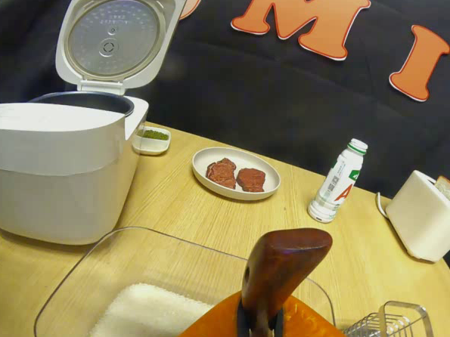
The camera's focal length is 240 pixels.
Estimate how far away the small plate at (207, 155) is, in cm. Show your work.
True size ≈ 20.4 cm
Opposite edges: (192, 164), (279, 183)
Size in pixels = √((279 − 192)² + (183 − 164)²) = 89 px
Depth = focal length × true size ÷ size in pixels = 240 × 20.4 ÷ 89 = 55.0 cm
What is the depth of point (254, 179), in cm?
54.8
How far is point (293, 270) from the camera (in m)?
0.084
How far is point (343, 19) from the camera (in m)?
0.520
